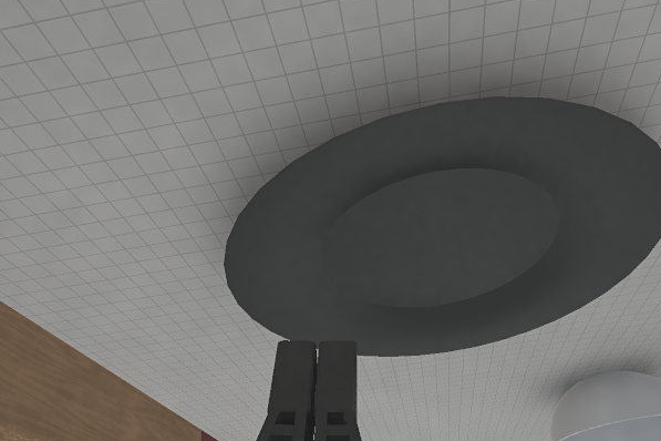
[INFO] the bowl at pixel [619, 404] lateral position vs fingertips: 7.5 inches right
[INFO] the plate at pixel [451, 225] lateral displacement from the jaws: 1.9 inches right
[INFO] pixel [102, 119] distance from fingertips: 3.8 inches
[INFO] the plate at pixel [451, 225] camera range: 7.9 inches
